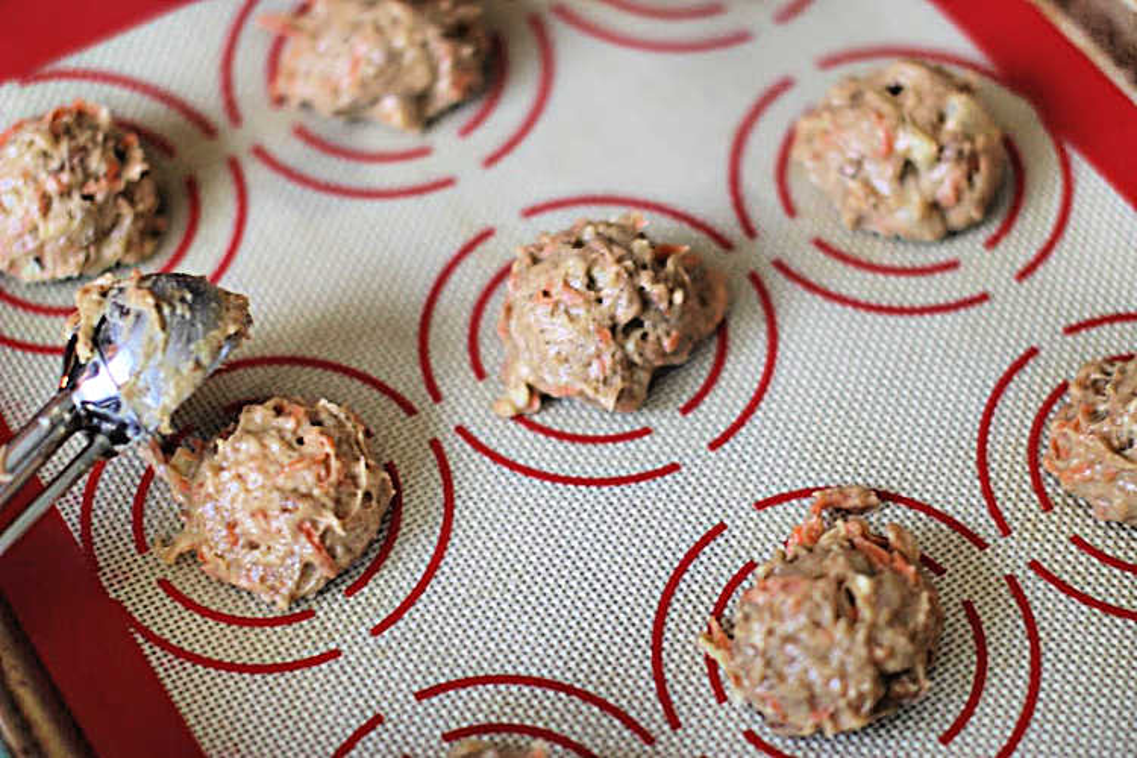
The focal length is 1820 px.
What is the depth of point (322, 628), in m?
0.333
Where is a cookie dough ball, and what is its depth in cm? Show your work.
Position in the image: (834, 623)
Edge pixels: (770, 726), (895, 526)
Size in the image = sqrt((895 - 770)^2 + (726 - 526)^2) = 236 px
Actual size: about 4.1 cm
Depth = focal length * actual size / size in the image = 1820 * 4.1 / 236 = 31.6 cm
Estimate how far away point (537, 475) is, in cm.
34.8
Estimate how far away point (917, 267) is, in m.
0.369
